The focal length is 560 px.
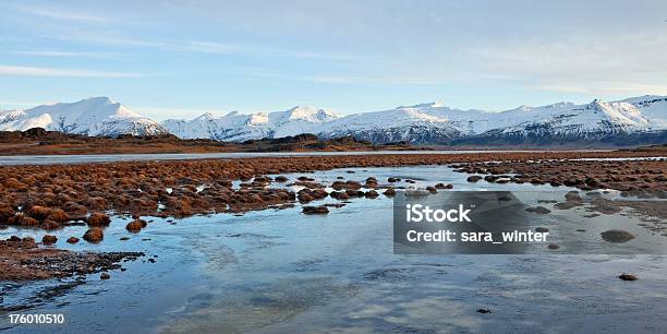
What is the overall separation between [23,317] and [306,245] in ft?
34.7

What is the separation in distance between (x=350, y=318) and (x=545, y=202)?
2475 centimetres

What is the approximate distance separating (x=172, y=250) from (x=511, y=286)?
1143cm

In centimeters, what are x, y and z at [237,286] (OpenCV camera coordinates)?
(-260, 321, 1504)

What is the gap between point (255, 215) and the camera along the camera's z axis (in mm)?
29250

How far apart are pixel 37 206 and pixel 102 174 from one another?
32179mm

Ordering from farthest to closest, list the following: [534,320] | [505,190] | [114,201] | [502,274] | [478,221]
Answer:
1. [505,190]
2. [114,201]
3. [478,221]
4. [502,274]
5. [534,320]

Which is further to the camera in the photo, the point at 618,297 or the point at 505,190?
the point at 505,190

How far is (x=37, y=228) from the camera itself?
24.3 meters

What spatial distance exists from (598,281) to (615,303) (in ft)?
7.19

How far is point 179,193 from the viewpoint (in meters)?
37.3

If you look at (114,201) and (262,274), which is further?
(114,201)

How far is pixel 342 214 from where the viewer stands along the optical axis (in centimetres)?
2958

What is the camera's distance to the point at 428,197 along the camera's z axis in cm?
3825

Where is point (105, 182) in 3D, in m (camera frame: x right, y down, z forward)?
(-19.49, 1.35, 47.72)

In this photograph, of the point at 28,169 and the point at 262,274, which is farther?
the point at 28,169

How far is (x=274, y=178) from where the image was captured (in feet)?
195

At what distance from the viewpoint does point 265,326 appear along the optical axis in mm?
11781

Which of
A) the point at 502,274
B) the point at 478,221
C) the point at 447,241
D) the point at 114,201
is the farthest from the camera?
the point at 114,201

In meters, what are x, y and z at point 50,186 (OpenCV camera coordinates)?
(-21.25, 1.43, 42.00)

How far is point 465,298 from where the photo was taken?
1387cm

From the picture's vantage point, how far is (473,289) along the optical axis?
14.7 meters

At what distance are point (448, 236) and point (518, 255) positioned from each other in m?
4.26
